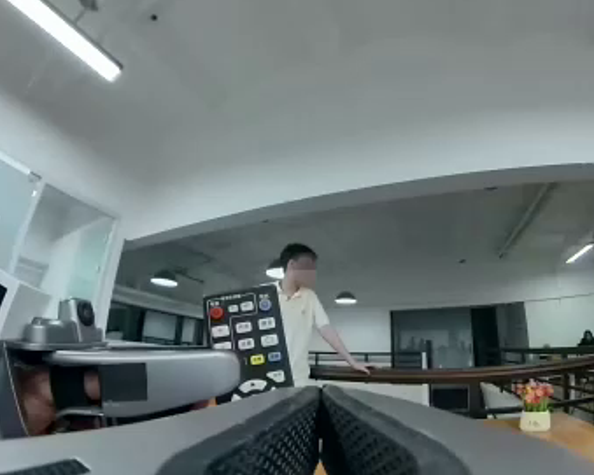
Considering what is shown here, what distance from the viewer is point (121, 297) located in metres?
5.452

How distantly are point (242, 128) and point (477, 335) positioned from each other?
6.378 meters

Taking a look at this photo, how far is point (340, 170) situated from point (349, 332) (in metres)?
5.168

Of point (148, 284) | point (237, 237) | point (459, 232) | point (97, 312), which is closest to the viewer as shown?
point (97, 312)

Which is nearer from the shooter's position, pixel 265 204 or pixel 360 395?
pixel 360 395

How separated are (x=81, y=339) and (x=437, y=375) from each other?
1.587 metres

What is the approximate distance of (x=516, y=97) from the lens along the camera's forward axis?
1581 millimetres

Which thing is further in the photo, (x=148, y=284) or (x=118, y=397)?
(x=148, y=284)

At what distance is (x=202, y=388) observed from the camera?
0.133m

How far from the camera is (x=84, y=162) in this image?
2.752 metres

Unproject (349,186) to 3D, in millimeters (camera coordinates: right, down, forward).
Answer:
(388, -382, 1931)

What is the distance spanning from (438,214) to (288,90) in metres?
3.041

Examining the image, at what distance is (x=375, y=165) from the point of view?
6.226ft

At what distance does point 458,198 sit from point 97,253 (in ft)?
16.415

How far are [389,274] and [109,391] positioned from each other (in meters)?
6.216

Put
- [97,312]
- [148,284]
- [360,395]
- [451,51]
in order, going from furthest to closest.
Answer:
[148,284], [97,312], [451,51], [360,395]

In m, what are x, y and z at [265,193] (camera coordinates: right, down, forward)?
(-0.274, -0.380, 2.280)

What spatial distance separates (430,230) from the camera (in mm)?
4417

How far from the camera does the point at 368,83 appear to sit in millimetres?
2228

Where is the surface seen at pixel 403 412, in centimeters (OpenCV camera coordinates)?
(3.5, 5.9, 7.4)

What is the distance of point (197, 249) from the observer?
5.634 metres

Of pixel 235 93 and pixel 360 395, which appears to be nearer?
pixel 360 395

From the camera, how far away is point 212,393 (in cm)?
13.6
